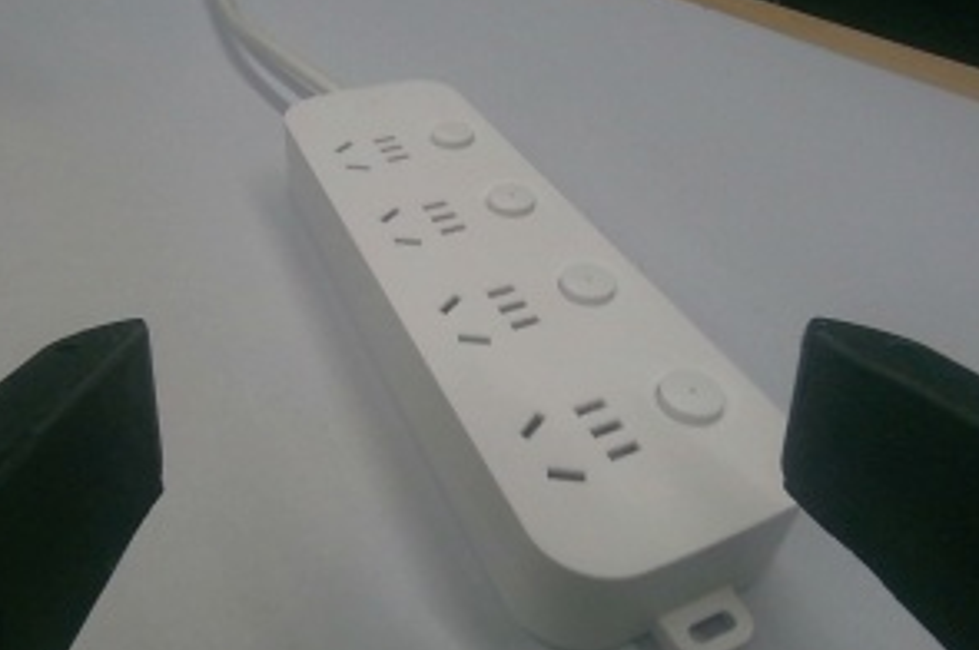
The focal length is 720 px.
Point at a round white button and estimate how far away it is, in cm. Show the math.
Location: (691, 396)
Edge pixels: (658, 397), (725, 397)
Size in pixels = 725 - 658 = 67 px
True size ≈ 1.5 cm
Depth = focal length × true size / size in pixels = 720 × 1.5 / 67 = 16.1 cm
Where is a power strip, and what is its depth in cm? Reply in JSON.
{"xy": [599, 429], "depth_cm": 15.3}
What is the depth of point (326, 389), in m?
0.203
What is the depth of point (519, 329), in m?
0.176
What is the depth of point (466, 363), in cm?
16.8
